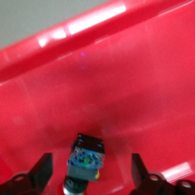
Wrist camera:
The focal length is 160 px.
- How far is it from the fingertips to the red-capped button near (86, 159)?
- 0.007 metres
